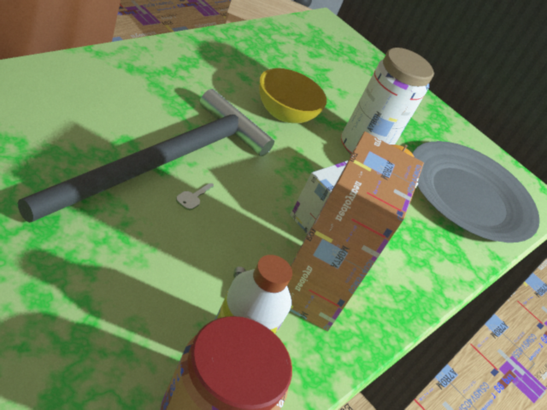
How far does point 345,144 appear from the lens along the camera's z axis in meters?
0.903

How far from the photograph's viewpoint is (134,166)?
715 mm

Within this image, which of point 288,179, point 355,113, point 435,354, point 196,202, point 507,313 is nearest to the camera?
point 196,202

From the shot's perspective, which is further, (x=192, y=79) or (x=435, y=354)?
(x=435, y=354)

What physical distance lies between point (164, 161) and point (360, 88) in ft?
1.369

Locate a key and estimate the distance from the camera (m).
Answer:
[191, 198], 0.737 m

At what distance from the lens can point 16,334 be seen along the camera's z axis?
556 mm

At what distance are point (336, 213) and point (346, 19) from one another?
0.780m

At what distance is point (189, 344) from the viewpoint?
51.3 cm

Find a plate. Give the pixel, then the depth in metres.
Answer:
(476, 192), 0.940 metres

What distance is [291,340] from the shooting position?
2.131ft

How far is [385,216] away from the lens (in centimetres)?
56.8

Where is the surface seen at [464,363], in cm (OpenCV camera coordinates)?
(50.1, 41.6, 174.1)

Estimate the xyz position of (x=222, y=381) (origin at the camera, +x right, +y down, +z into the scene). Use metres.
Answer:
(-0.037, 0.127, 0.479)

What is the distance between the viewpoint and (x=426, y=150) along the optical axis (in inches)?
37.43

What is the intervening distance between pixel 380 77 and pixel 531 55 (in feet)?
1.171

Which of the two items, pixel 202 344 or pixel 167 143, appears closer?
pixel 202 344

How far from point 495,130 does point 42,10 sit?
4.341 ft

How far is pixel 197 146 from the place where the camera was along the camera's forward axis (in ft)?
2.579
